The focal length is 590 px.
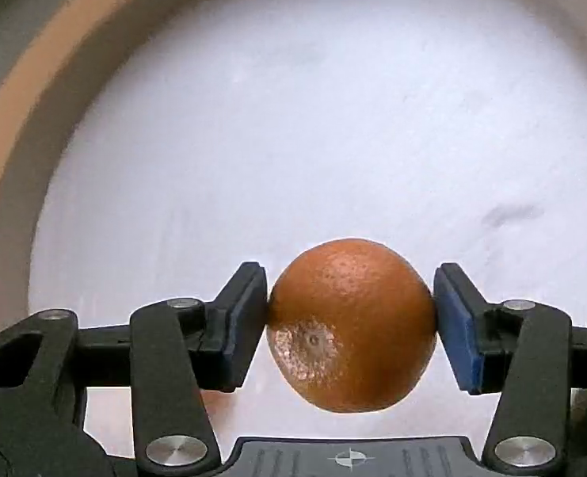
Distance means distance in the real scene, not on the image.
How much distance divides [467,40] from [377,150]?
73 mm

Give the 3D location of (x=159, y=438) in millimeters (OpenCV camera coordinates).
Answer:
(-16, 24, 68)

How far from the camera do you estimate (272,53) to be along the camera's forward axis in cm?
32.9

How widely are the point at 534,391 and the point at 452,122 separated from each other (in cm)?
20.7

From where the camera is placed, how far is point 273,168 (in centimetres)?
29.8

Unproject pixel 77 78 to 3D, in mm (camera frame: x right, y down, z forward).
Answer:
(-151, -105, 377)

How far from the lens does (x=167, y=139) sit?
34.2 cm

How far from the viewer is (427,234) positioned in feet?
0.814

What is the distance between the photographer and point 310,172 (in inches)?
11.30

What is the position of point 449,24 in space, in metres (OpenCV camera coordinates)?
(0.079, -0.108, 0.280)

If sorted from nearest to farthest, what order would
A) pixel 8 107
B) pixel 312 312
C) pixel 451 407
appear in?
pixel 312 312
pixel 451 407
pixel 8 107

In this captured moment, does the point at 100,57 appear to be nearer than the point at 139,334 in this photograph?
No

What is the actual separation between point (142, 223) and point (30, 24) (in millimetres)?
267

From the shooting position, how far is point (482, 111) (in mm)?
257

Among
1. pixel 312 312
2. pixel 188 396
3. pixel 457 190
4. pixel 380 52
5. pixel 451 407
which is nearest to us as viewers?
pixel 188 396

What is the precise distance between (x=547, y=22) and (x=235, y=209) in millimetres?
182

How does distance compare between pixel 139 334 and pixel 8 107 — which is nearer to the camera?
pixel 139 334

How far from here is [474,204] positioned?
24.3cm

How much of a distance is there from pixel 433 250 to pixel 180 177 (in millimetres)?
151

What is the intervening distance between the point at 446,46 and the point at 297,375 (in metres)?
0.206

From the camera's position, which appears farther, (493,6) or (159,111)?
(159,111)

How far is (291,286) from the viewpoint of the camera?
13.2 centimetres

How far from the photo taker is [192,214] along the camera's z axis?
31.0 centimetres
